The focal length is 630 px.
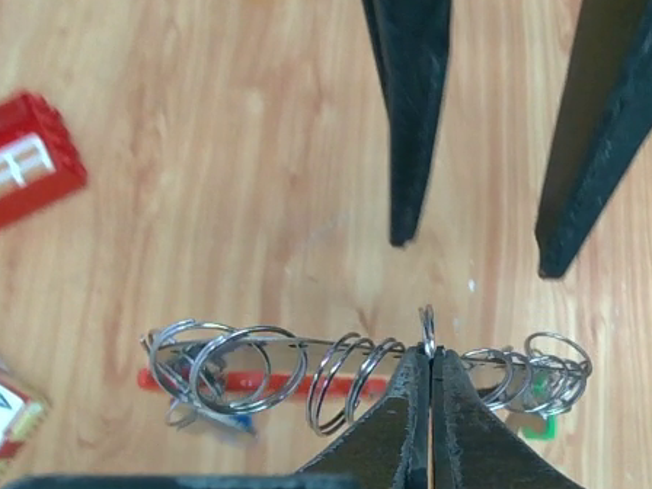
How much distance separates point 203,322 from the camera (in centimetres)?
41.9

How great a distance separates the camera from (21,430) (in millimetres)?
405

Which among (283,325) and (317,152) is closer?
(283,325)

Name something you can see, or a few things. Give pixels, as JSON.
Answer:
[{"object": "dangling keyring", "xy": [245, 367]}]

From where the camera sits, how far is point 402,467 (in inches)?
3.11

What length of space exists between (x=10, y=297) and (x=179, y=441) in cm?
15.1

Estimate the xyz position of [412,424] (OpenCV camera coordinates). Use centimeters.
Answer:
(1.3, 2.8, 9.5)

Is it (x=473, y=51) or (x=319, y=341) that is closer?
(x=319, y=341)

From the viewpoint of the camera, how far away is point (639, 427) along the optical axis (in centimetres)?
35.1

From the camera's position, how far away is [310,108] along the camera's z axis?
0.455 m

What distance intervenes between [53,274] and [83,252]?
0.024 meters

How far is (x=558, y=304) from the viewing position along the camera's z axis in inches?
15.05

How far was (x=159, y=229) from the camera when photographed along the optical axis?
44.6 cm

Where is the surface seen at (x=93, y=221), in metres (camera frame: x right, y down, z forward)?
(-0.152, -0.014, 0.456)

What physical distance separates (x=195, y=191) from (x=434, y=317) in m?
0.184

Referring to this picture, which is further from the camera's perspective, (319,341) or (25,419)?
(25,419)

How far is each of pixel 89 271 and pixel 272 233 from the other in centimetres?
12.3

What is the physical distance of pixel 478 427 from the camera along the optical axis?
0.304 ft
